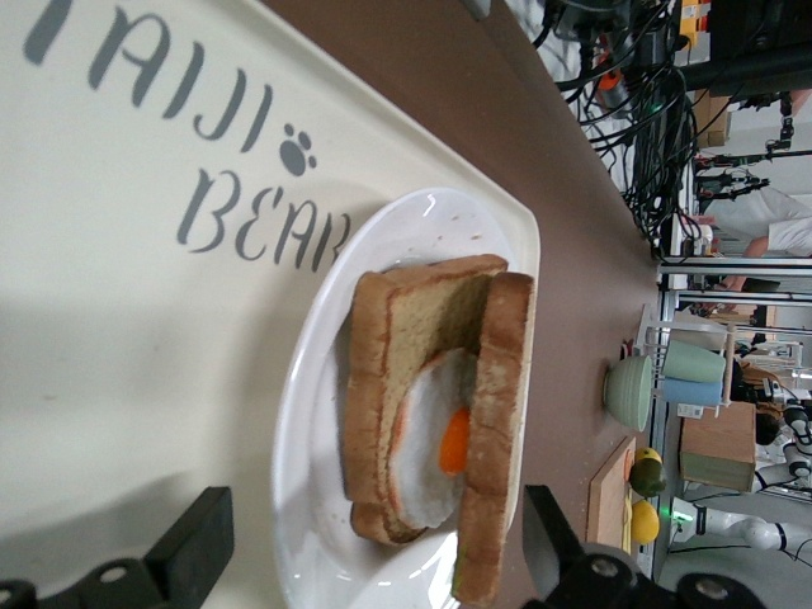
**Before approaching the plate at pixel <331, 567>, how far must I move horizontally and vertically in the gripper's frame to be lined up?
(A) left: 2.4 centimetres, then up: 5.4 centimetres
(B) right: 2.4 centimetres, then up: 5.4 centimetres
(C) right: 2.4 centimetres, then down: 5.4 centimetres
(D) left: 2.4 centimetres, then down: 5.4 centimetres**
D

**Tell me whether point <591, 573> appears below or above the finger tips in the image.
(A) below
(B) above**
A

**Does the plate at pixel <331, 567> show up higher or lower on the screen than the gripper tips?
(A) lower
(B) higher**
A

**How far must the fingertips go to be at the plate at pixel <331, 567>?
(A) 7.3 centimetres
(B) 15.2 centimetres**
A

